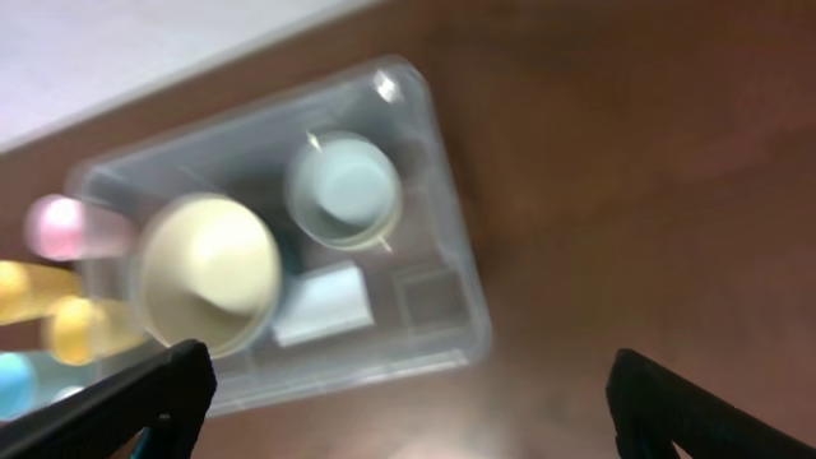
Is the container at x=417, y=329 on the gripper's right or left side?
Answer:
Right.
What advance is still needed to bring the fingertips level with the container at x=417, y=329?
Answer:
About 316 mm.
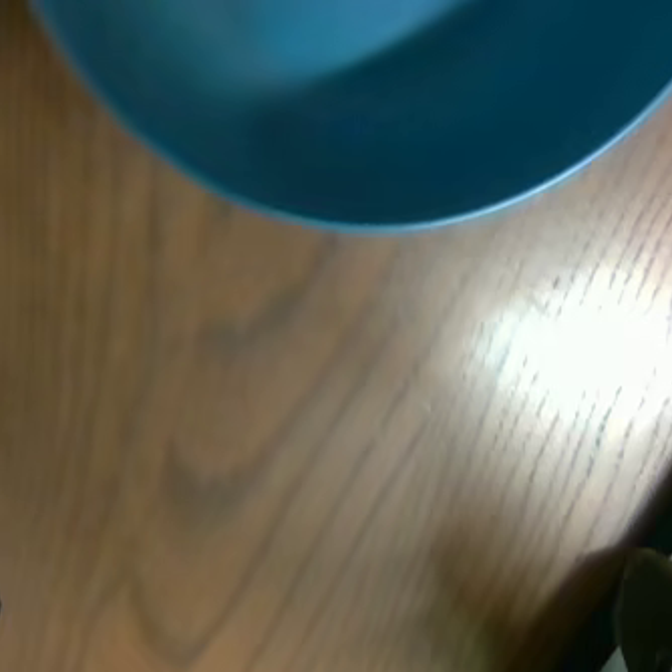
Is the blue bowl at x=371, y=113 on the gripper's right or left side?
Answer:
Right.
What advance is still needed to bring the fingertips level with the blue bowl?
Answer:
About 151 mm.
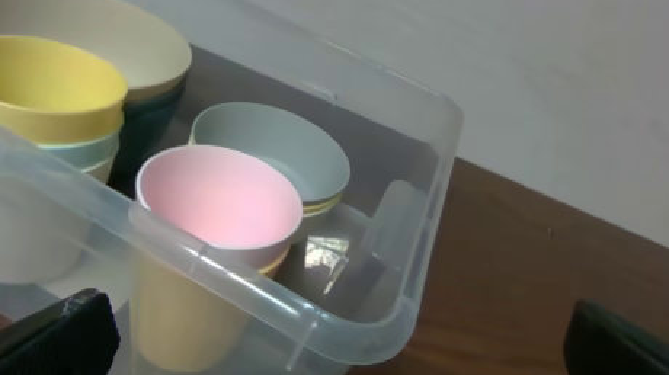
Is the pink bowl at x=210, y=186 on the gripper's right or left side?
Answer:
Left.
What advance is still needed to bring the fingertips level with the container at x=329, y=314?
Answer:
About 34 mm.
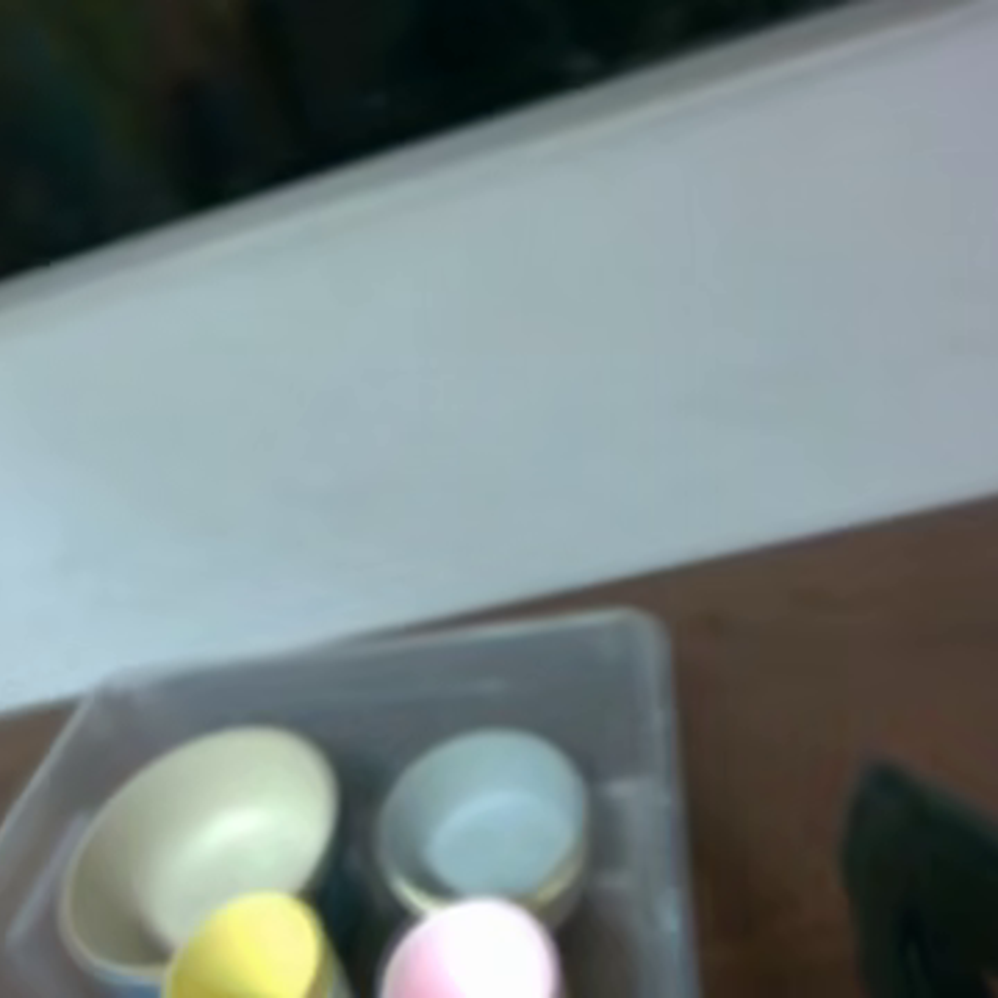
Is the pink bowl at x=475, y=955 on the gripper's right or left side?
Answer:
Right.
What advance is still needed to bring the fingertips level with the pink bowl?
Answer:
About 206 mm.
